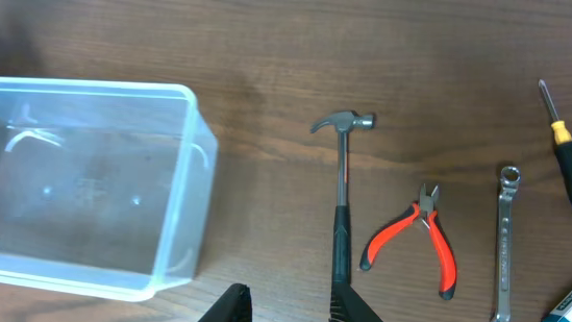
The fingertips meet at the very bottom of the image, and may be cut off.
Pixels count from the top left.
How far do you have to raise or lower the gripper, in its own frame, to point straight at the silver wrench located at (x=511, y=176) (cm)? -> Move 5.7 centimeters down.
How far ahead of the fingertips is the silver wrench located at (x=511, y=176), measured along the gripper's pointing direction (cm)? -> Approximately 23.2 centimeters.
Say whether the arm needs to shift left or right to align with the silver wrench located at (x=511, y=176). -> From what I can see, right.
